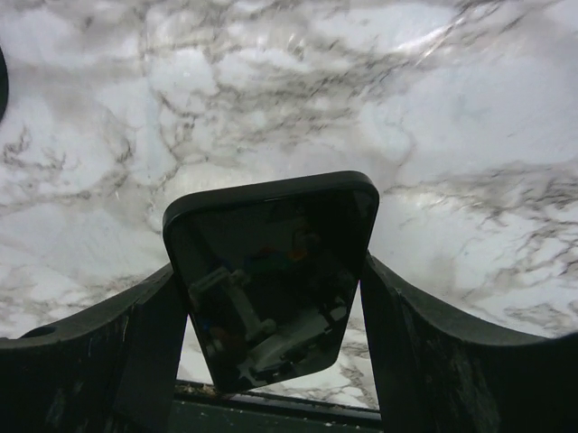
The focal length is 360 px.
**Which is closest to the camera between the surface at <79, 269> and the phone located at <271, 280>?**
the phone located at <271, 280>

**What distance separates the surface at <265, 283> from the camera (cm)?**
13.7 centimeters

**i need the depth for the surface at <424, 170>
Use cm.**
22.3 centimeters

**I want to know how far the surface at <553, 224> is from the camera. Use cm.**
22.4 centimeters

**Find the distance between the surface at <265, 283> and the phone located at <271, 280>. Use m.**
0.003 meters

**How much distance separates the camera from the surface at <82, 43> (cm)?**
22.2 centimeters

